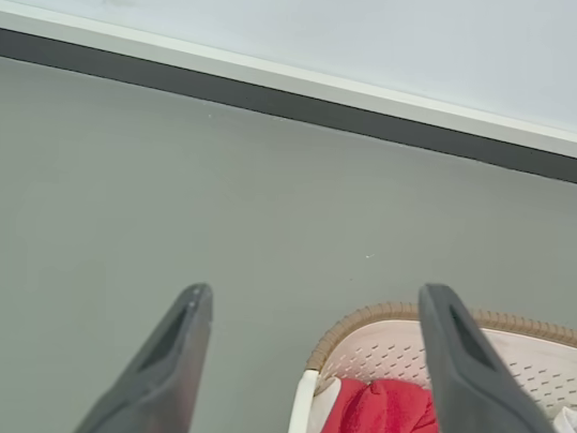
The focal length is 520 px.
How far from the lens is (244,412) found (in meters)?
0.417

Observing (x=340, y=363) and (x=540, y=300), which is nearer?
(x=340, y=363)

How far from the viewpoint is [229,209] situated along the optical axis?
0.527 meters

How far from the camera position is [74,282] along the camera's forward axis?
0.455m

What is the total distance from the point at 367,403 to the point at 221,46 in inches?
15.12

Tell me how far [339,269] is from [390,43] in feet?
0.756

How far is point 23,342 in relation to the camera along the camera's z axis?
0.418 metres

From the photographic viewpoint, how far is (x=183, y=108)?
589 mm

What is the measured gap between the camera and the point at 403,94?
57.7 centimetres

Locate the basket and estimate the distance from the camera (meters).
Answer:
(535, 327), 0.352 meters

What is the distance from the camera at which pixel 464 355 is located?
9.4cm

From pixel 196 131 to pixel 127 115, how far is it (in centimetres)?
7.3

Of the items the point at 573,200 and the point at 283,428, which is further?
the point at 573,200

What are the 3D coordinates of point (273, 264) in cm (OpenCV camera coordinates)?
(-1.4, 4.6, 50.2)

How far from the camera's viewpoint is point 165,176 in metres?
0.536

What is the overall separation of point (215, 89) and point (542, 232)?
404 millimetres

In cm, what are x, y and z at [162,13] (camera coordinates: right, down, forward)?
(-12.2, -19.6, 53.5)
